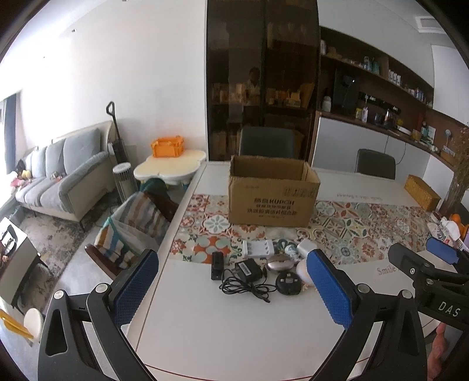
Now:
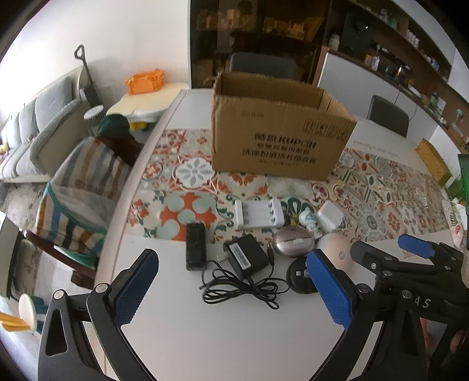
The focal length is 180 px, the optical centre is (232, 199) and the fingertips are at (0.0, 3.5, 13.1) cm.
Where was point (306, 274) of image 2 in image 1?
[288, 281]
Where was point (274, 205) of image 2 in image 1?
[268, 243]
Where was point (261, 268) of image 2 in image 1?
[258, 278]
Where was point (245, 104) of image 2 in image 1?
[247, 181]
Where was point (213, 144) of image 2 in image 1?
[229, 206]
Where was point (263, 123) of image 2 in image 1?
[258, 191]
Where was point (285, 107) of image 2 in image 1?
[270, 181]
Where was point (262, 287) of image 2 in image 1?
[258, 288]
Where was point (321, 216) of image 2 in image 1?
[300, 248]
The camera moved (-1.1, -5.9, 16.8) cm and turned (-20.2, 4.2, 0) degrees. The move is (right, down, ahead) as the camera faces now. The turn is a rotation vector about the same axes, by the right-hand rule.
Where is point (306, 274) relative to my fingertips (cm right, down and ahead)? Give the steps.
Match in image 1: (288, 281)
Lens distortion: noticeable, but triangulation still works here
Corrected for the turn = (288, 281) rotated by (20.2, -4.2, 0) degrees = (270, 212)
Disparity in y = 212 - 274 = -62 px
Pixels from centre = 212 - 199 = 13 px
Depth = (focal length * move down - pixels from centre * move ahead) / disparity = (180 * (-5.9) - 13 * 16.8) / (-62) = (-1062 - 218.4) / (-62) = -1280.4 / (-62) = 20.7 cm
Right of the camera ≈ 9.6 cm
Down from the camera ≈ 9.8 cm
Offset = (right, down, depth) - fingertips = (9.6, 9.8, 20.7) - (0.0, 3.5, 13.1) = (9.6, 6.3, 7.6) cm
Between the fingers? no
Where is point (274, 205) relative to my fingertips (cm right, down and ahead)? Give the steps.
Match in image 1: (268, 243)
Lens distortion: too large to triangulate
Estimated depth ≈ 28.5 cm
Right of the camera = (x - centre x) * depth / focal length = (274 - 232) * 28.5 / 180 = 6.7 cm
Down from the camera = (y - centre y) * depth / focal length = (205 - 199) * 28.5 / 180 = 0.9 cm
Offset = (right, down, depth) - fingertips = (6.7, 0.9, 28.5) - (0.0, 3.5, 13.1) = (6.7, -2.6, 15.4) cm
Between the fingers? no
